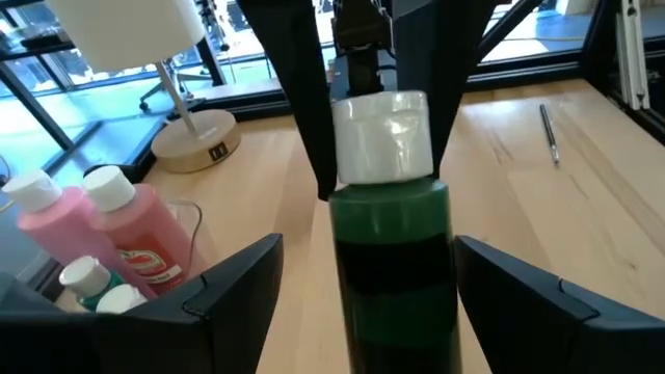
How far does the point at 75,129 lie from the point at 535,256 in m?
3.519

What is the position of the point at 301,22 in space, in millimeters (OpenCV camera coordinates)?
(-8, -40, 79)

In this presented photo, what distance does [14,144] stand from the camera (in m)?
2.748

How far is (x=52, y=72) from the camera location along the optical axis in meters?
3.333

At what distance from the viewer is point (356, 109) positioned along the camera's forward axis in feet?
0.281

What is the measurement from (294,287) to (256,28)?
0.967 ft

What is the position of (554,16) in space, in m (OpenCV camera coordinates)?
(1.893, -1.509, 2.879)

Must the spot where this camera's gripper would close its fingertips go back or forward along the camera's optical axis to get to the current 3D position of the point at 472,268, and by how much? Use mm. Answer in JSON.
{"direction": "back", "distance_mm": 17}

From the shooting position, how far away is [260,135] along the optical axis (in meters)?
0.574

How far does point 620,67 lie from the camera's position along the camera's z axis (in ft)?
1.547

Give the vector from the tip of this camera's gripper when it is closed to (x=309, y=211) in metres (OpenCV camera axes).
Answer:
(-0.043, 0.007, 0.307)

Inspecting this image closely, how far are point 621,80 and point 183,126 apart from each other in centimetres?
67.5

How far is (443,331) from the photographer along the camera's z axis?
9.0cm

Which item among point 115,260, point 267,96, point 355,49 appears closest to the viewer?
point 115,260

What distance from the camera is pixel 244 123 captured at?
24.21 inches

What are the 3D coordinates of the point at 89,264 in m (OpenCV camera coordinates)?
(-0.196, 0.059, 0.266)

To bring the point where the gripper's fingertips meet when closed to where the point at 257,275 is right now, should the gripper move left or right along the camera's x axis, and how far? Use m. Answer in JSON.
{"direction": "left", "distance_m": 0.029}

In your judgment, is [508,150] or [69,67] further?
[69,67]

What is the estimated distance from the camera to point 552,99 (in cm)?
51.3

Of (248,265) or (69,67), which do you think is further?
(69,67)

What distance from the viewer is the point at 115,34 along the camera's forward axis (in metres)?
0.400

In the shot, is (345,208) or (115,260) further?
(115,260)

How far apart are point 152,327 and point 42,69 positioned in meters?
4.511

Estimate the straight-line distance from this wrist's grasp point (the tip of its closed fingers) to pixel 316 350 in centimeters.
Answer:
21.6

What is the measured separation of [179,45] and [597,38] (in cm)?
59.8

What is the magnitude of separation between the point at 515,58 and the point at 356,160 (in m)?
0.617

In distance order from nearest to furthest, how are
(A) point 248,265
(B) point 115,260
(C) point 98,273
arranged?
(A) point 248,265 → (C) point 98,273 → (B) point 115,260
